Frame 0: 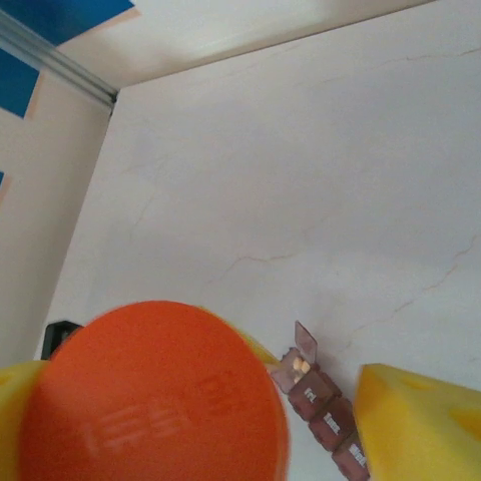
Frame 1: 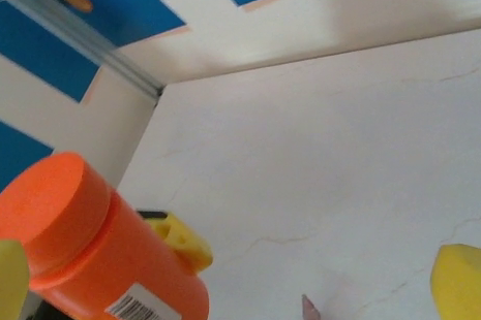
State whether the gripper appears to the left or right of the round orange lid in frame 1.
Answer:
right
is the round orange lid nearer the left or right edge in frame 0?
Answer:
left
